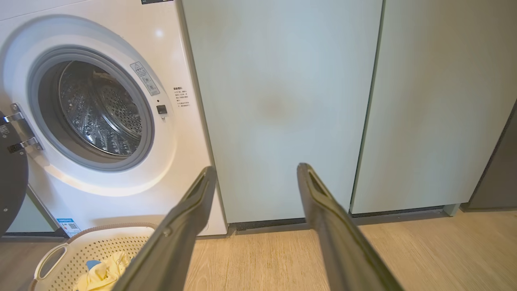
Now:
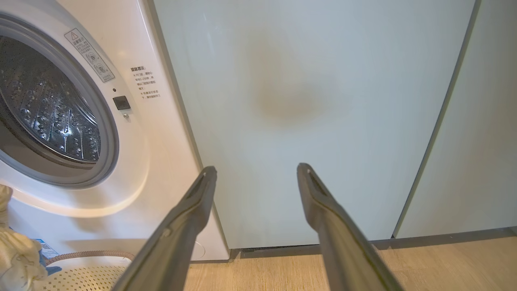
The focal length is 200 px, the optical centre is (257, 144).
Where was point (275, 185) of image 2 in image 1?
[262, 168]
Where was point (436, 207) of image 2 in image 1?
[376, 188]
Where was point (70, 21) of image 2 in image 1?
[136, 57]
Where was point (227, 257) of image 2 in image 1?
[225, 232]
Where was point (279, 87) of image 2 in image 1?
[264, 101]
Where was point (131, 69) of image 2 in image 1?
[174, 88]
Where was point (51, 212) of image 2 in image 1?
[89, 193]
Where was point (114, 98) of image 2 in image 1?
[157, 106]
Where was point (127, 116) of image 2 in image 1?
[163, 118]
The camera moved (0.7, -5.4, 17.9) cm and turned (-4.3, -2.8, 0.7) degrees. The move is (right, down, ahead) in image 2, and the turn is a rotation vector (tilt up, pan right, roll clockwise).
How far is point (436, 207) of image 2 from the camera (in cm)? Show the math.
Same point in image 1: (376, 188)
Lens distortion: too large to triangulate
Depth by eye ≈ 42.6 cm
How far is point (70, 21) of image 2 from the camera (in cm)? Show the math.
Same point in image 1: (136, 57)
Lens distortion: too large to triangulate
Depth by eye ≈ 26.5 cm
